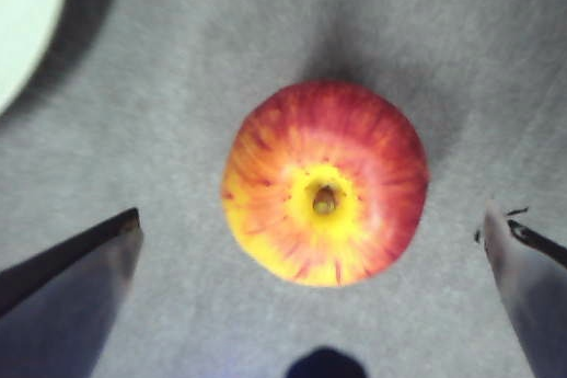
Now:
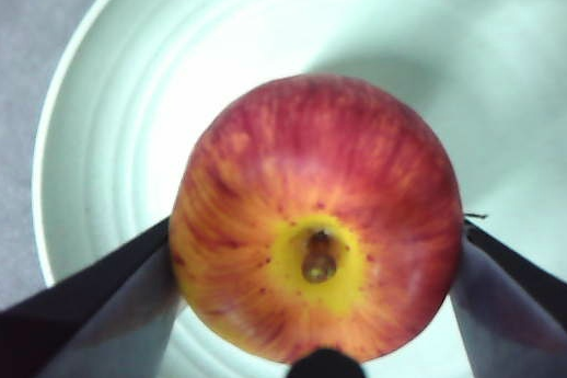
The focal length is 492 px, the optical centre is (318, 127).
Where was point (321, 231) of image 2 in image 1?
moved
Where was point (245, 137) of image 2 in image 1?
moved
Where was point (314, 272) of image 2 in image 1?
moved
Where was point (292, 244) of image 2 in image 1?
moved
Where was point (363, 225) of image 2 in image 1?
moved
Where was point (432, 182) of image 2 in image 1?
moved
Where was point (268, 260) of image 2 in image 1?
moved
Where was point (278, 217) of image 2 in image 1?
moved
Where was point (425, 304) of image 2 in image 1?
moved
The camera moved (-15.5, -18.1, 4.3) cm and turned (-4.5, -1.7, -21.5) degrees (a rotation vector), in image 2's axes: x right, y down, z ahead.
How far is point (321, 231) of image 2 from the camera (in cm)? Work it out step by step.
In image 1: it moved, so can't triangulate
Estimated depth: about 10.9 cm
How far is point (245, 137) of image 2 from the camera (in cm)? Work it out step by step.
In image 1: it moved, so can't triangulate
Estimated depth: about 10.5 cm
